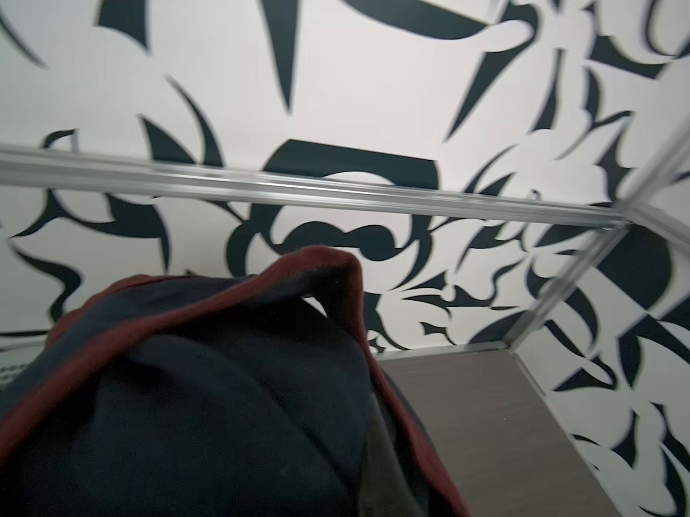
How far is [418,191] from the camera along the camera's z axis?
0.467 metres

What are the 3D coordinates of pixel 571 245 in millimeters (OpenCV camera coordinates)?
(537, -29, 695)

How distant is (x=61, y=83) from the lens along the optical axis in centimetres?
27.7

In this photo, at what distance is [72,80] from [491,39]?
0.472m

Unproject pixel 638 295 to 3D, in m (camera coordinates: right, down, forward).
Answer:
(0.621, 0.073, 0.623)

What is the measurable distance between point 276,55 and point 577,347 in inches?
34.53

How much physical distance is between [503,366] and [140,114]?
933mm

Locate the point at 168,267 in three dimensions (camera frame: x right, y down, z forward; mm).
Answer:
(-274, 13, 446)

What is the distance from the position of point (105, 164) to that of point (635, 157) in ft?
2.847

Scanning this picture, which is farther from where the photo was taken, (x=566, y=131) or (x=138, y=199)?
(x=566, y=131)

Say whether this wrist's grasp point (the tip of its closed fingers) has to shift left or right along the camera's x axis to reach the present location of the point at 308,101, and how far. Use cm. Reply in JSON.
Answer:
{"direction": "left", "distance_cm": 4.4}

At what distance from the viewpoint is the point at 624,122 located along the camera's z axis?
1.638ft

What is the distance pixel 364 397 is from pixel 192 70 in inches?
13.88

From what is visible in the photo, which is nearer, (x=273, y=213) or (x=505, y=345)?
(x=273, y=213)

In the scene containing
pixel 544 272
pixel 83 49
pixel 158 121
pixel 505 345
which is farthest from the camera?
pixel 505 345

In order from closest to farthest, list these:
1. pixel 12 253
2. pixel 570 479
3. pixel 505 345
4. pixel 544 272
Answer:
pixel 12 253
pixel 570 479
pixel 544 272
pixel 505 345

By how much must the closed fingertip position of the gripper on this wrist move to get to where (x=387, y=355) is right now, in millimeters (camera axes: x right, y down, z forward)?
(110, 181, 643)

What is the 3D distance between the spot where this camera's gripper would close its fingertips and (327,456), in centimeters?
2.7

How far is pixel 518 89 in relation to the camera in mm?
412

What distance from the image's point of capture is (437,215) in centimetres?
49.8

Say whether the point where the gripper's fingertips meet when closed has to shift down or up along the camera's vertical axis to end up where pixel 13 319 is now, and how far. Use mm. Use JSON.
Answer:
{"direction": "down", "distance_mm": 36}

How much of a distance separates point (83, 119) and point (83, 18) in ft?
0.293

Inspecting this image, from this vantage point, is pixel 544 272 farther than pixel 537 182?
Yes

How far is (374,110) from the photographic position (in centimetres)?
37.9

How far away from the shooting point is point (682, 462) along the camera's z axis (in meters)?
0.556

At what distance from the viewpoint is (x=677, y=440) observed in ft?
1.843

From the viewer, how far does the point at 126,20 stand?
263 millimetres
